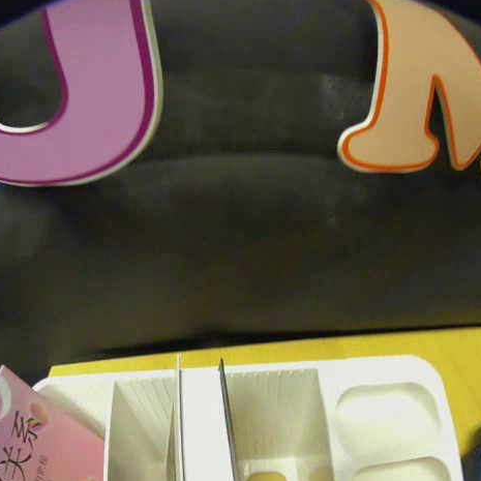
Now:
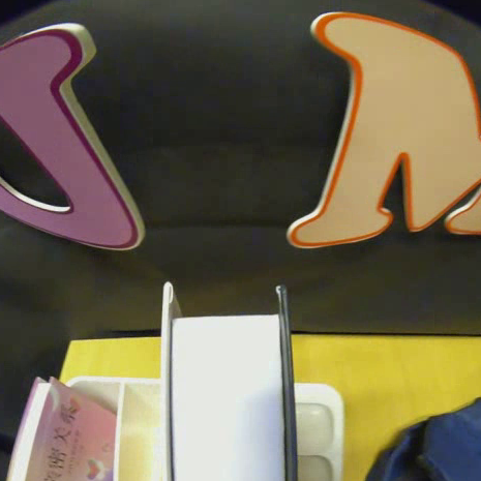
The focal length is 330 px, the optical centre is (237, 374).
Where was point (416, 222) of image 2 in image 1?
[459, 157]
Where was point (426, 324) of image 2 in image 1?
[468, 310]
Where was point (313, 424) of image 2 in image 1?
[409, 416]
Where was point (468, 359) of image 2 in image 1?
out of view
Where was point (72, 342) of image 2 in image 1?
[54, 368]
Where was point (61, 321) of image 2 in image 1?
[39, 334]
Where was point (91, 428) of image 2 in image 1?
[66, 455]
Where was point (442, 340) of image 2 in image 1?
out of view
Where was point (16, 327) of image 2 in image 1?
out of view
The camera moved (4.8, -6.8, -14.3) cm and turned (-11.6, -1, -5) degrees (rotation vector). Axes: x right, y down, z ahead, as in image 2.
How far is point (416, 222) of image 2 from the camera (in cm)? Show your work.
In image 1: (459, 157)
Lens distortion: too large to triangulate
Estimated depth ≈ 29.7 cm
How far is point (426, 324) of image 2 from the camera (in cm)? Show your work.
In image 1: (468, 310)
Lens distortion: too large to triangulate
Estimated depth ≈ 55.9 cm
